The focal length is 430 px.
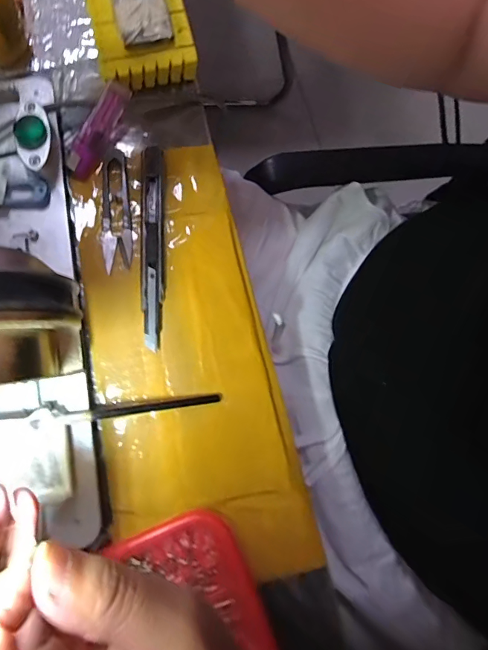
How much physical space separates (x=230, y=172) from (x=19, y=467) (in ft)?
1.147

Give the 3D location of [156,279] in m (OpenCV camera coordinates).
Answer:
(-0.066, -0.036, 0.314)

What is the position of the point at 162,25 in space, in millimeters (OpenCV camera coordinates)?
(-65, -247, 313)

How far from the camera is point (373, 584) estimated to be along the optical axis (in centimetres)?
40.7

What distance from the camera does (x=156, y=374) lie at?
1.033ft

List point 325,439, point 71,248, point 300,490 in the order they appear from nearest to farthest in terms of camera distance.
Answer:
point 71,248 < point 300,490 < point 325,439

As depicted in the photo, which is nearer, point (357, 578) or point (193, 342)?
point (193, 342)

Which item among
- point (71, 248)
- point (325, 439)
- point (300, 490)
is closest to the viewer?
point (71, 248)

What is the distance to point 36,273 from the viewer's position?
15.1 centimetres

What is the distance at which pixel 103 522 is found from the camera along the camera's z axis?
0.299 meters

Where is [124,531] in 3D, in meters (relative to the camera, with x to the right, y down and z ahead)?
(-0.082, 0.131, 0.300)

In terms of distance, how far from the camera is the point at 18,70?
0.323 m

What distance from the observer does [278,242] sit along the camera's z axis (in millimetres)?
448

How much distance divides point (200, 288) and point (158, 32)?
212 millimetres

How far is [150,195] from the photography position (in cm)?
31.6

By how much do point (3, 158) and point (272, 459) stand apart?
29.7 cm

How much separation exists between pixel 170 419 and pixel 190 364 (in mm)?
40

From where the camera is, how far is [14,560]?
24.2cm

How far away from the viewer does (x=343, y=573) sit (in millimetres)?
405

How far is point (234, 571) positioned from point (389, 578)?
0.160 meters

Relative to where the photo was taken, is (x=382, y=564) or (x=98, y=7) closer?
(x=98, y=7)

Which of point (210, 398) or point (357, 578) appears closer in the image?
point (210, 398)

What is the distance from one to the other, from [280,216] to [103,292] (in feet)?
0.758
